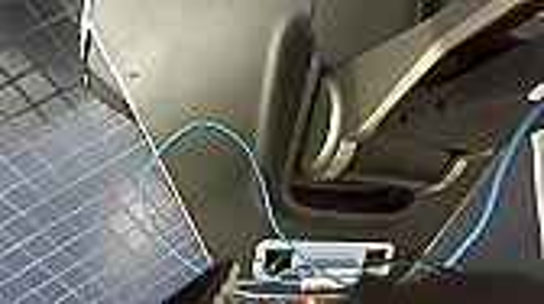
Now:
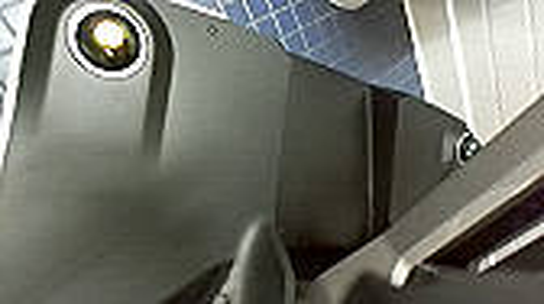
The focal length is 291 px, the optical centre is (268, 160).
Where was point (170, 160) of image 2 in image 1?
out of view
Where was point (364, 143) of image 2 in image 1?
out of view
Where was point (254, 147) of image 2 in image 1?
out of view
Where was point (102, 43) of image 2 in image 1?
out of view
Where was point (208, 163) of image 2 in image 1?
out of view
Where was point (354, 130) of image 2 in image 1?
out of view
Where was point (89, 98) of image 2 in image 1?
out of view
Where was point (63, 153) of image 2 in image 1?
out of view
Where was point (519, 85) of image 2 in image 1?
out of view
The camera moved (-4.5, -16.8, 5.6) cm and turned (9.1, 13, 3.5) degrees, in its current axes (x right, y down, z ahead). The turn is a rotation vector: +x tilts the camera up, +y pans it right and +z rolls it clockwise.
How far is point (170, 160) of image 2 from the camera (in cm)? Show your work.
Same point in image 1: out of view, so can't triangulate
Estimated depth ≈ 25.0 cm
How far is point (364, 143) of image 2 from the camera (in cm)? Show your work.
Same point in image 1: out of view, so can't triangulate
Estimated depth ≈ 43.2 cm
